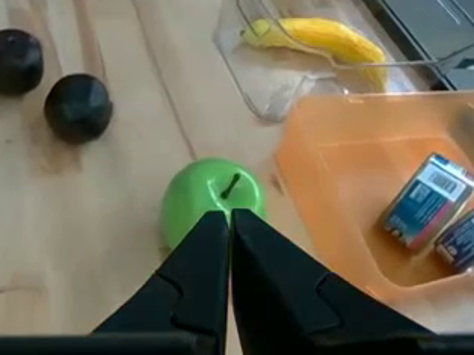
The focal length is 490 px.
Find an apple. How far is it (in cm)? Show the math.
Pixel: (215, 186)
Edges: (160, 214), (255, 179)
Span in pixels = sqrt((255 - 160)^2 + (214 - 179)^2) = 101 px
True span ≈ 7.4 cm
Distance = focal length * true span / span in pixels = 490 * 7.4 / 101 = 35.9 cm
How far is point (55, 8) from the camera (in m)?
0.53
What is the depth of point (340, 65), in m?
0.59
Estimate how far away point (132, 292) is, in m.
0.36
